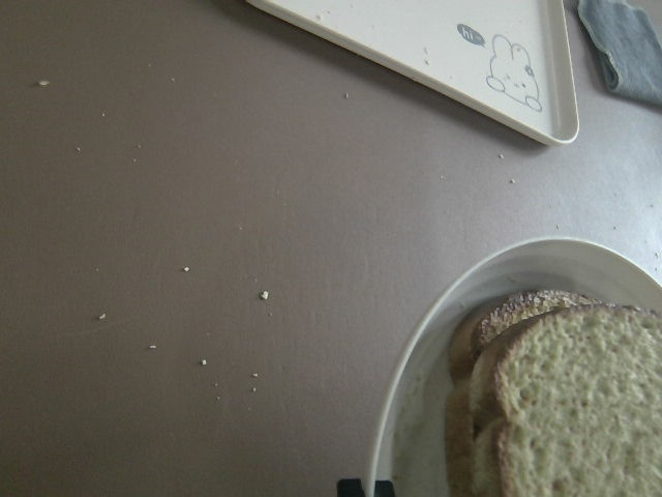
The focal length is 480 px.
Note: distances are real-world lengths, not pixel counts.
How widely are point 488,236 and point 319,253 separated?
0.434 ft

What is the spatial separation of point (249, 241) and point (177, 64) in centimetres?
10.6

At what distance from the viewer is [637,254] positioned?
406 millimetres

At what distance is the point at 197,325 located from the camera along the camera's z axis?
0.224 meters

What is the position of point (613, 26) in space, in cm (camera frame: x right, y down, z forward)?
(29.4, -23.4, 49.8)

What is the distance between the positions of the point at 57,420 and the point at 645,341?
8.79 inches

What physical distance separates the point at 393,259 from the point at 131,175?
15.0cm

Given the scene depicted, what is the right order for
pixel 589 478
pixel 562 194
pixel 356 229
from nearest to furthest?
pixel 589 478, pixel 356 229, pixel 562 194

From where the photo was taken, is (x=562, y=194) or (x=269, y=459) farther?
(x=562, y=194)

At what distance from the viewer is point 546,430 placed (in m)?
0.150

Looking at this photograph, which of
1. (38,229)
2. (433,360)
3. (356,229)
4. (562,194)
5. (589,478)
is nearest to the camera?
(589,478)

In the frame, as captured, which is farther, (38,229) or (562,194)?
(562,194)

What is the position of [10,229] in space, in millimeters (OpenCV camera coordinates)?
(-135, -9, 201)

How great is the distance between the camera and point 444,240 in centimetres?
31.1

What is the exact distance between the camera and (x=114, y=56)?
246 millimetres

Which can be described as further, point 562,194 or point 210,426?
point 562,194

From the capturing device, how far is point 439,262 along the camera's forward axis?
0.995 feet

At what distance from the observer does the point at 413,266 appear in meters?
0.293

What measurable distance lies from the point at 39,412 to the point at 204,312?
0.248ft

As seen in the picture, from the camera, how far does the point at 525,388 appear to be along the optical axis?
0.505ft

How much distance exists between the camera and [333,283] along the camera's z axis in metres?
0.264

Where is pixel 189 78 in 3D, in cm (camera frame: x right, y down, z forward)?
(-7.7, -9.4, 26.2)

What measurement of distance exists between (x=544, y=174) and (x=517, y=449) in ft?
0.943
